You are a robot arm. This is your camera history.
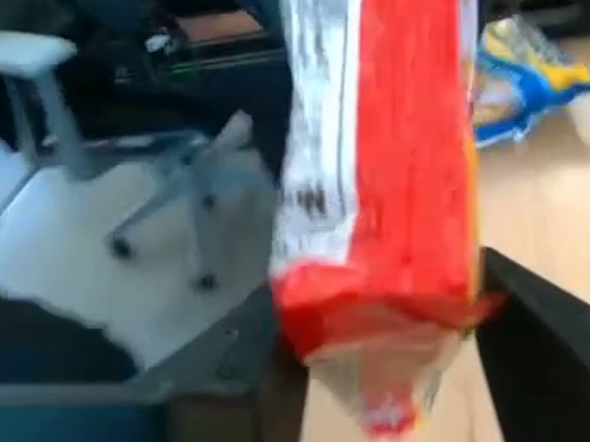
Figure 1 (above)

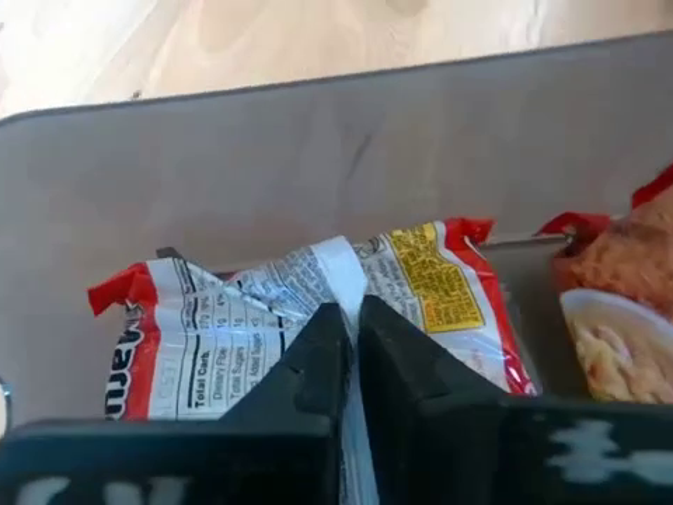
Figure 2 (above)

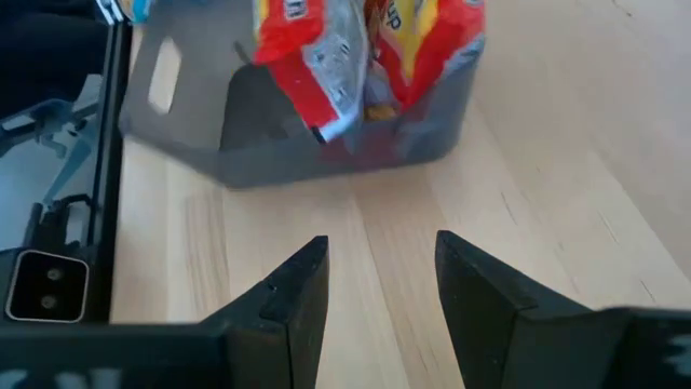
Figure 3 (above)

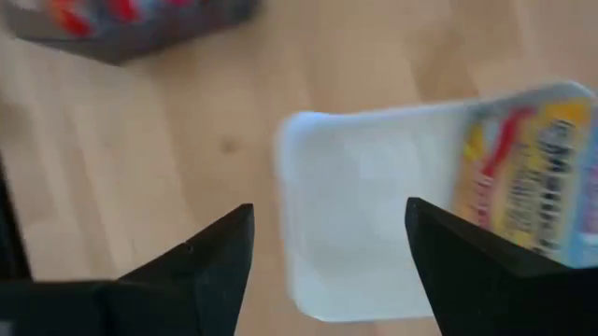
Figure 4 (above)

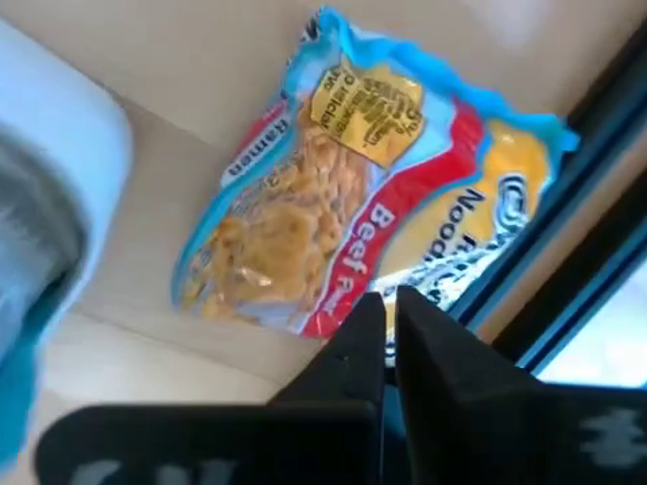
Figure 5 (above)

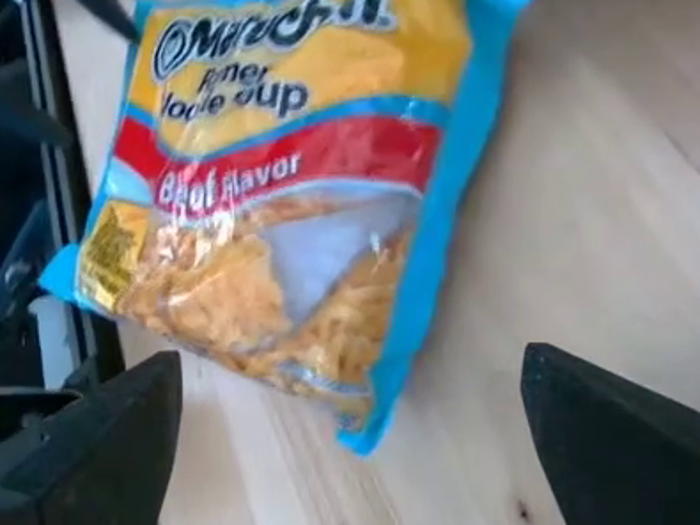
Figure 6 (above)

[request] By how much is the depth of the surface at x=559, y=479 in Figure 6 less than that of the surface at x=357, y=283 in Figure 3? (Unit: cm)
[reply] 10.2 cm
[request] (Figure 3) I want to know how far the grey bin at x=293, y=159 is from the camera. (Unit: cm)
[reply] 24.9 cm
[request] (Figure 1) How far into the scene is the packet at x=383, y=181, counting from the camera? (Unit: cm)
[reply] 7.5 cm
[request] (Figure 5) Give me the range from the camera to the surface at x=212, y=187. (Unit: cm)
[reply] 16.2 cm
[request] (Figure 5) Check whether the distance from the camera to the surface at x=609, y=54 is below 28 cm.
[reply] yes
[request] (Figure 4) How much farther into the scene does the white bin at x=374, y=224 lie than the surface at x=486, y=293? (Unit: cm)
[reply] 19.1 cm
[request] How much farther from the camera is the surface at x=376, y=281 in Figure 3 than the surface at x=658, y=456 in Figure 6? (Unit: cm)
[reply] 12.2 cm
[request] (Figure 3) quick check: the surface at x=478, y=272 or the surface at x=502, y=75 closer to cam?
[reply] the surface at x=478, y=272
